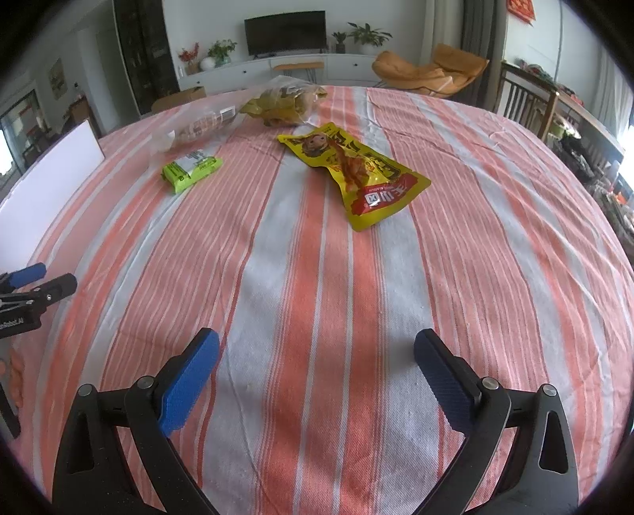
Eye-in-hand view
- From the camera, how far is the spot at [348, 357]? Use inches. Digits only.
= 4.4
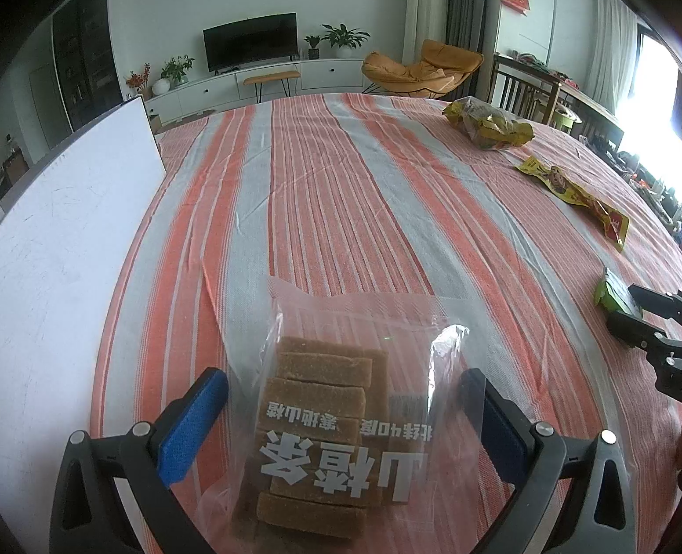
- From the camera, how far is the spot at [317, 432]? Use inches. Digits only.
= 2.7
